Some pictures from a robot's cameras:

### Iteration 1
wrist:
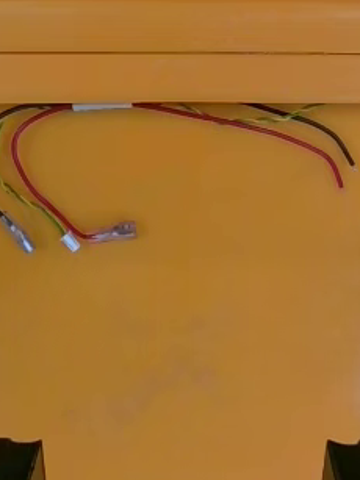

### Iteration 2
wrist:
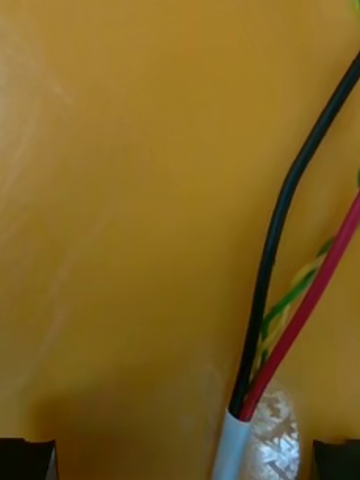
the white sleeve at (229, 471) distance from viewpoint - 106 mm
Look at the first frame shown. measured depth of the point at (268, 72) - 182 mm
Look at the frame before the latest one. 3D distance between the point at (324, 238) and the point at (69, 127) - 122 mm
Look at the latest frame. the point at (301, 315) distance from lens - 94 mm
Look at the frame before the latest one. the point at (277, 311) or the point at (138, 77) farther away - The point at (277, 311)
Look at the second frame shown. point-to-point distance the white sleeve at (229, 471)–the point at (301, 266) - 37 mm
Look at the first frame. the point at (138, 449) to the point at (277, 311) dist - 99 mm
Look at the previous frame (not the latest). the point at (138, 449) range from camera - 318 mm
